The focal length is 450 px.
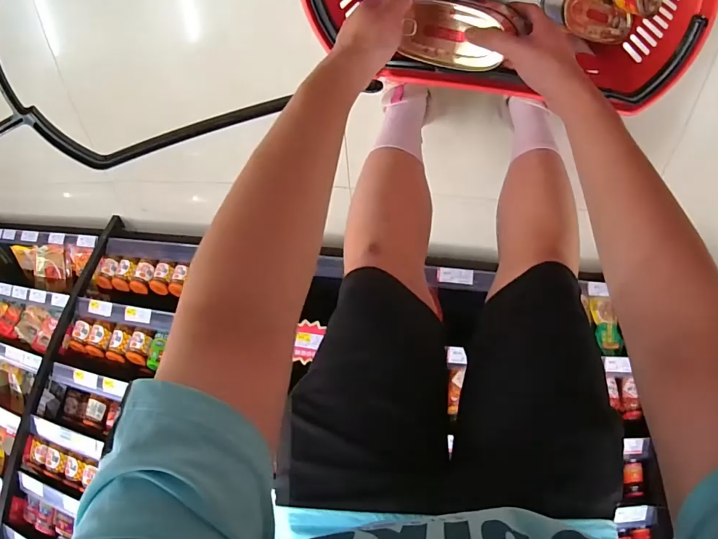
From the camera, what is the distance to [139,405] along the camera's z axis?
0.22 metres

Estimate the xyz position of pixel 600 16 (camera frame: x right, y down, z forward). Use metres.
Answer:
(0.305, -0.334, 0.449)

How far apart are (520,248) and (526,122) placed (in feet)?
0.95

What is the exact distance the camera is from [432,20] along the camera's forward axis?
0.42 m

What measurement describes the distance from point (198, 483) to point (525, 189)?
0.60m

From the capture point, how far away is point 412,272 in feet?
1.94

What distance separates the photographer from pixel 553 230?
0.57 metres

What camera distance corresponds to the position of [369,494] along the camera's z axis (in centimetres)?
41.7

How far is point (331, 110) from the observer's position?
36.2 cm

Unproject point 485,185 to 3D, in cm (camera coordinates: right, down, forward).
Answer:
(29.0, -19.6, 99.2)

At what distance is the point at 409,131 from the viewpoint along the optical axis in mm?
729

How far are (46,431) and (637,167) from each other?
1.44 m

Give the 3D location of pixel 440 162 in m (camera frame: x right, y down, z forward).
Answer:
(0.189, -0.253, 1.018)

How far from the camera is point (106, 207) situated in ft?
4.44

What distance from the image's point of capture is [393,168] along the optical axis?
668 millimetres

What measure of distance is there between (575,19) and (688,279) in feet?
1.21
